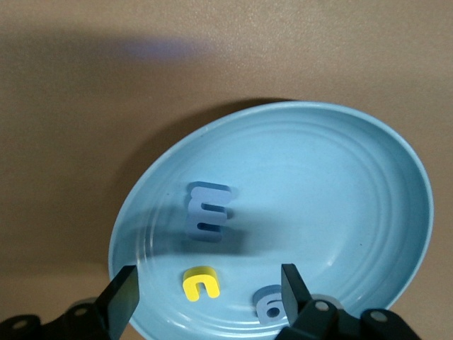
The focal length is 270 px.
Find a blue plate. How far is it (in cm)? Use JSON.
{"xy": [340, 185], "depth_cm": 17.5}
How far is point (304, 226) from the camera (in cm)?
18.4
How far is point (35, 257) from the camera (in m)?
0.169
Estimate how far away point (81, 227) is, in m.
0.165
